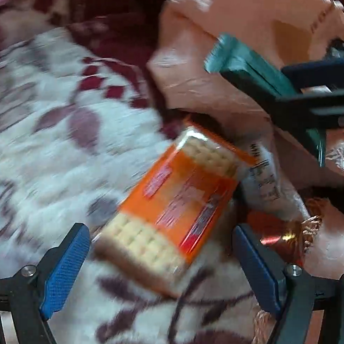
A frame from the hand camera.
- Give me the width of the orange cracker pack at pixel (173, 201), please. Roughly is fine.
- around 6 cm
- what depth is the floral blanket at pixel (4, 141) at
Roughly is fine.
- around 16 cm
- What's the depth of the orange cracker pack at pixel (173, 201) in this frame? Roughly is fine.
- around 14 cm
